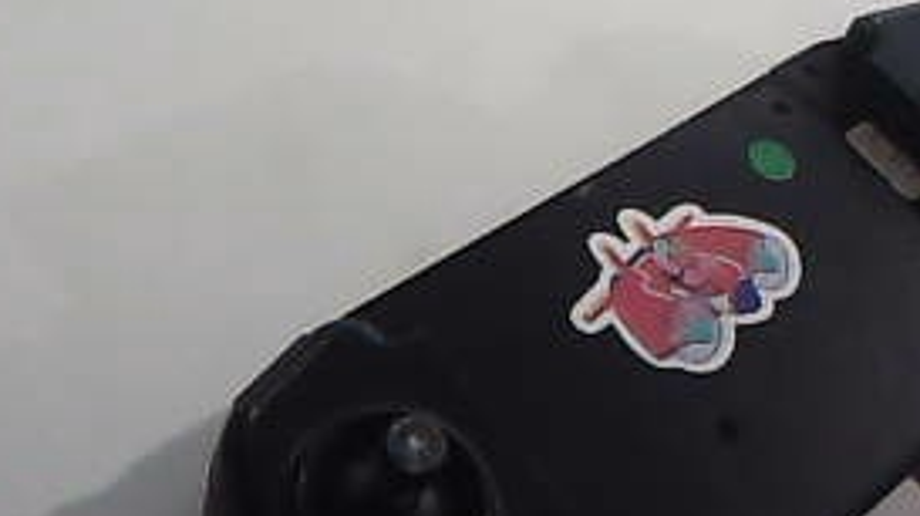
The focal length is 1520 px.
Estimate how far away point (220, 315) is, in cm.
29.5
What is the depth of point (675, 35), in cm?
38.4
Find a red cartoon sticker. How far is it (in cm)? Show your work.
Position in the image: (685, 278)
Edge pixels: (602, 268), (772, 308)
Apparent span = √((772 - 602)² + (308 - 268)²) = 175 px
True span ≈ 3.5 cm
Distance = focal length · true span / apparent span = 1520 · 3.5 / 175 = 30.4 cm
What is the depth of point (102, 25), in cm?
33.4
